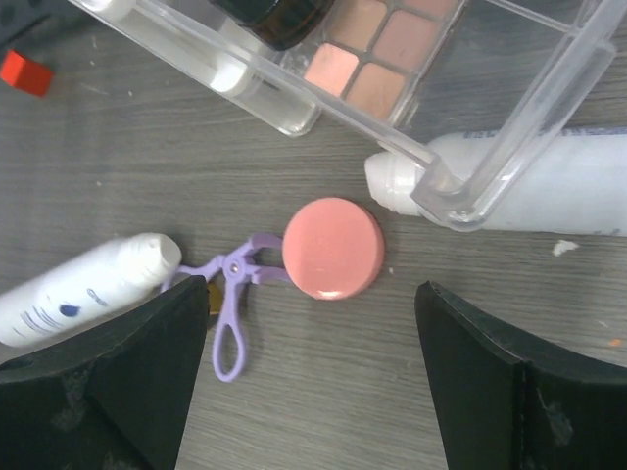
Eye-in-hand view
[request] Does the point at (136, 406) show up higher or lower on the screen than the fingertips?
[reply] lower
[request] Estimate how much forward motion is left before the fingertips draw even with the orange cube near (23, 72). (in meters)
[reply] 0.240 meters
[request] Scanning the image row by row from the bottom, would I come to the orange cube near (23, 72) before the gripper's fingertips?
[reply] no
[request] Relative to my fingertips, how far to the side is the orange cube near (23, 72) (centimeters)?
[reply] 23.5 centimeters left
